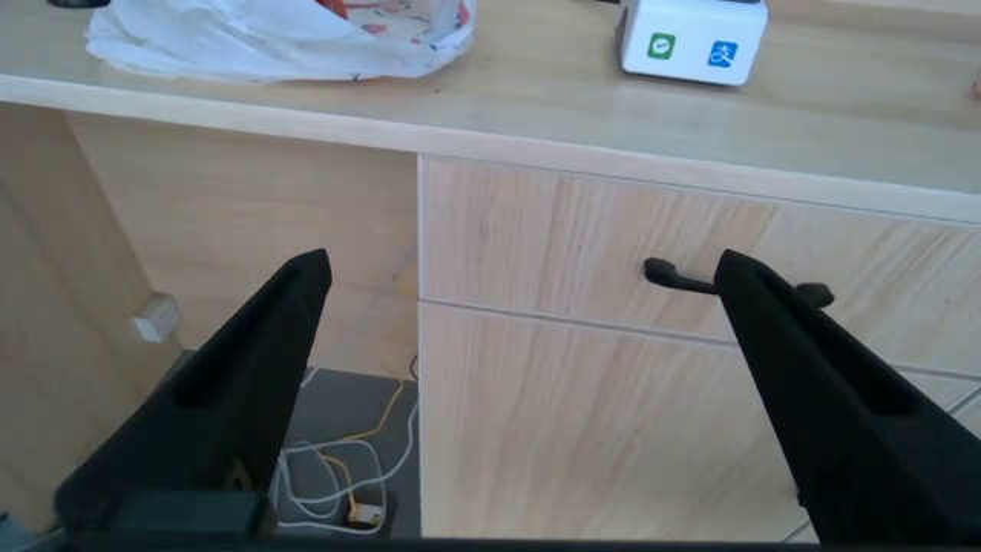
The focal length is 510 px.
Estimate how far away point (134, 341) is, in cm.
112.4
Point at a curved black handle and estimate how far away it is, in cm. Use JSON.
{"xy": [662, 275], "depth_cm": 33.3}
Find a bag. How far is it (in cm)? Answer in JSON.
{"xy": [247, 40], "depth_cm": 30.4}
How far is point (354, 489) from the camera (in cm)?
108.5
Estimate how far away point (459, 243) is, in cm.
34.6
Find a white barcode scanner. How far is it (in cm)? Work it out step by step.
Position in the image: (690, 39)
Endpoints: (620, 42), (759, 42)
Size in the image = 759 - 620 = 139 px
Real size ≈ 9.6 cm
Depth = focal length · real size / size in the image = 510 · 9.6 / 139 = 35.2 cm
